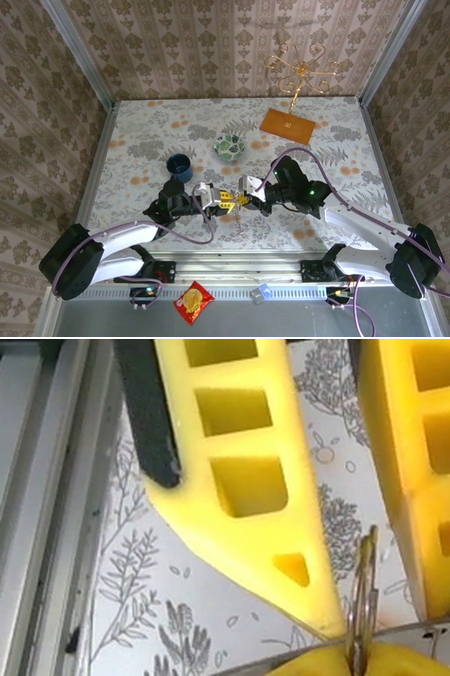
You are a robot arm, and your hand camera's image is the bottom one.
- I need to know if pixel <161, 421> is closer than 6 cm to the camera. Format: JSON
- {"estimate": false}
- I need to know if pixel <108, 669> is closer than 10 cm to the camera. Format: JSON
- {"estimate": false}
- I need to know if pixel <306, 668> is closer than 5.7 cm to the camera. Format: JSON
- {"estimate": false}
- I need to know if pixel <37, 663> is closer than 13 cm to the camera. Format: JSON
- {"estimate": false}
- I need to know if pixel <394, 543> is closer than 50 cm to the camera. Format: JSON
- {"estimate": true}
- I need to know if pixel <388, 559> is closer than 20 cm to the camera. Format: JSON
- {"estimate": false}
